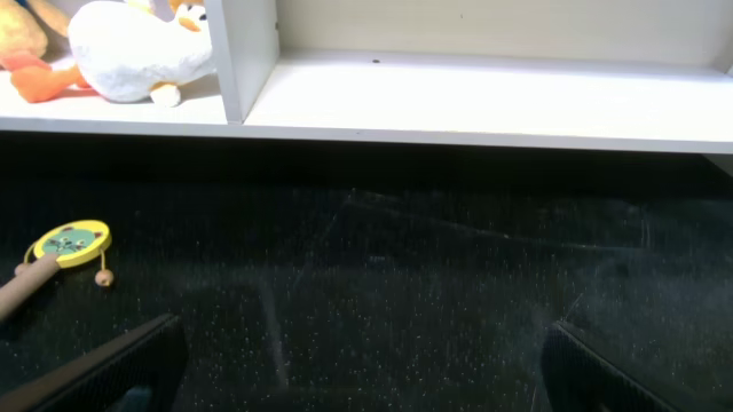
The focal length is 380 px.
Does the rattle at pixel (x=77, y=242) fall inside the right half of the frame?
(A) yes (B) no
(B)
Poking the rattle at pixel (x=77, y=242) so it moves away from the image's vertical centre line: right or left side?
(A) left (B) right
(B)
